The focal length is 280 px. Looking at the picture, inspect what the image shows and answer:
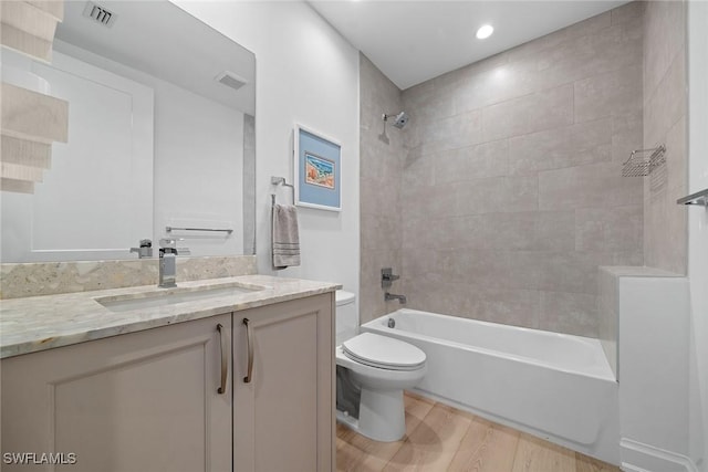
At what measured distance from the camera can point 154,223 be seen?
1160mm

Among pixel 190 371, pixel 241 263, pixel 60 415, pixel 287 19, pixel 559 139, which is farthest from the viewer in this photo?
pixel 559 139

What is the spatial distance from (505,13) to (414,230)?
174 centimetres

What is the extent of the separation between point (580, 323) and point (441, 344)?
1011 mm

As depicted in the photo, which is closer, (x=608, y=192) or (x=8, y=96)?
(x=8, y=96)

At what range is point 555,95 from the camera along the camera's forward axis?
2.12 meters

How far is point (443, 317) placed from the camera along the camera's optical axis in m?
2.52

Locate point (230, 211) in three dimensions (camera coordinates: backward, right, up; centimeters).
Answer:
(-144, -63, 12)

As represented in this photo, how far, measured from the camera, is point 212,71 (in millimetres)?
1392

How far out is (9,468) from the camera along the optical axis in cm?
48

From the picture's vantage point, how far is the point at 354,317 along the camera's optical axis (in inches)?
75.2

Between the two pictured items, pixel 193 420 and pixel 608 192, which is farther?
pixel 608 192

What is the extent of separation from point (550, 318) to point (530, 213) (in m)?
0.80

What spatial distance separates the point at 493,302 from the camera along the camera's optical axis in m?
2.35

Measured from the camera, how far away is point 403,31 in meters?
2.12

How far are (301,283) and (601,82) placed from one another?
242cm

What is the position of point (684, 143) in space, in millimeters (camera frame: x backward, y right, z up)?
(-1291, 1499, 422)

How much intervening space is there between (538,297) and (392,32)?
2295 mm

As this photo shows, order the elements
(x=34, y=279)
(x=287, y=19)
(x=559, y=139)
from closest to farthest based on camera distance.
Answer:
(x=34, y=279) < (x=287, y=19) < (x=559, y=139)

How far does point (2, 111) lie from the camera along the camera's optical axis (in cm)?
59

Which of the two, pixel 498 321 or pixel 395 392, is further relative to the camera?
pixel 498 321

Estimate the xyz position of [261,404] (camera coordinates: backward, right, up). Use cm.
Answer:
(-88, -29, -52)

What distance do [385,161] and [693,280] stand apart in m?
2.03
